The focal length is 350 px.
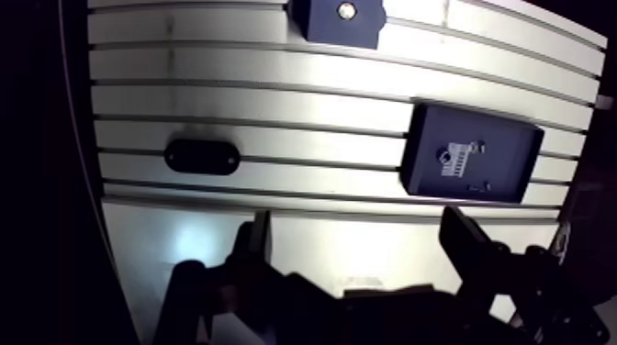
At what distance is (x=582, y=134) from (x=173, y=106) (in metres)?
0.660

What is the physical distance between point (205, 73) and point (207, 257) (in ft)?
0.911

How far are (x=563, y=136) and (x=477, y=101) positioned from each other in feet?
0.645

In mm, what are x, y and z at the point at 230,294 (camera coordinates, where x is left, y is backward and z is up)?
(24, -123, -43)

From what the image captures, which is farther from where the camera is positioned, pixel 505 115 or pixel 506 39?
pixel 505 115

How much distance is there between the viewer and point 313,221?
50.2 centimetres

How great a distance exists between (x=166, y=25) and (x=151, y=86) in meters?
0.083

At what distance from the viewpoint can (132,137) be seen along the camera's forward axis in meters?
0.451

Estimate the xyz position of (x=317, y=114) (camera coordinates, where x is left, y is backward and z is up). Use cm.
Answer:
(-2.8, -44.5, 7.9)

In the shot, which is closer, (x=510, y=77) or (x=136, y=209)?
(x=510, y=77)

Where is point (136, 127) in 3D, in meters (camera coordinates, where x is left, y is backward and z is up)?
(0.218, -0.446, 0.067)

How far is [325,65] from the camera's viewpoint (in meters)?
0.418

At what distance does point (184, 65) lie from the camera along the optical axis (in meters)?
0.412

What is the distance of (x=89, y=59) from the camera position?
0.399m

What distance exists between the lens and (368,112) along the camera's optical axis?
445 mm

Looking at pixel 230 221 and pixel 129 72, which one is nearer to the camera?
pixel 129 72

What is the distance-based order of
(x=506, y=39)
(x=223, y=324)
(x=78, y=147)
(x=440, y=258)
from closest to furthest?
(x=506, y=39) → (x=78, y=147) → (x=440, y=258) → (x=223, y=324)

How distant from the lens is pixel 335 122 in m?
0.449

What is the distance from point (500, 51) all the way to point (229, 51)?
36.5cm

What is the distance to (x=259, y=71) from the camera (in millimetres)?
419

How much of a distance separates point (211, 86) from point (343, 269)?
1.110ft

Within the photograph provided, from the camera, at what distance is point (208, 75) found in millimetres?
419

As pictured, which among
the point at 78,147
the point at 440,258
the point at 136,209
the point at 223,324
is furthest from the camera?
the point at 223,324
